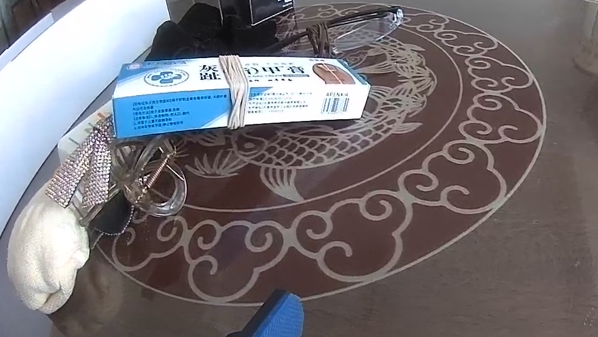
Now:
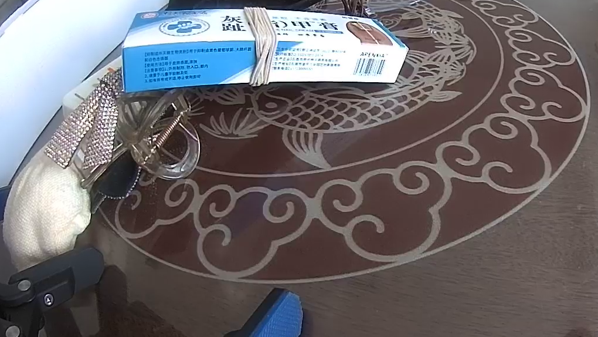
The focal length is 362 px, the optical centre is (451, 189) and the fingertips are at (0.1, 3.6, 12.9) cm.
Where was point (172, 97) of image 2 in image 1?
[158, 142]
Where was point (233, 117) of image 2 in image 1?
[215, 157]
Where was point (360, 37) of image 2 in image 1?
[325, 79]
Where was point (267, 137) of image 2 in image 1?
[246, 175]
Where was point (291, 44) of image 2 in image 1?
[262, 90]
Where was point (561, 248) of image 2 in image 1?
[516, 261]
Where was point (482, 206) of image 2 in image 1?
[440, 227]
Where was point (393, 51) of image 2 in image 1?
[356, 90]
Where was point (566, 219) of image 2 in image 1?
[520, 234]
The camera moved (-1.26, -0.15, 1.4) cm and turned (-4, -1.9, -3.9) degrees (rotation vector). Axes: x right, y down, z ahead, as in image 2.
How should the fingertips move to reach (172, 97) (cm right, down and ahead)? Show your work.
Match in image 1: (158, 142)
Lens distortion: too large to triangulate
Estimated depth: about 11.6 cm
Right of the camera: about -11.9 cm
Down from the camera: about -3.9 cm
From the fingertips = (right, down, depth) - fingertips = (-11.9, -3.9, 11.6) - (0.1, 3.6, 12.9) = (-12.0, -7.5, -1.3) cm
Would closing now pinch that exact spot? no
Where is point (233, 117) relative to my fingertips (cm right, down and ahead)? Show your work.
Match in image 1: (215, 157)
Lens distortion: too large to triangulate
Estimated depth: about 16.6 cm
Right of the camera: about -11.7 cm
Down from the camera: about -3.9 cm
From the fingertips = (right, down, depth) - fingertips = (-11.7, -3.9, 16.6) - (0.1, 3.6, 12.9) = (-11.8, -7.5, 3.7) cm
Would closing now pinch that exact spot? no
